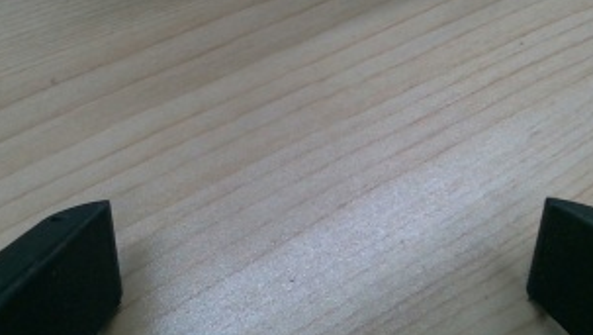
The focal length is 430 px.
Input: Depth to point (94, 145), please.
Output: 13.7 centimetres
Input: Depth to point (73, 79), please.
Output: 15.1 centimetres
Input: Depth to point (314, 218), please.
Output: 12.6 centimetres
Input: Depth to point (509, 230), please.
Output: 12.6 centimetres
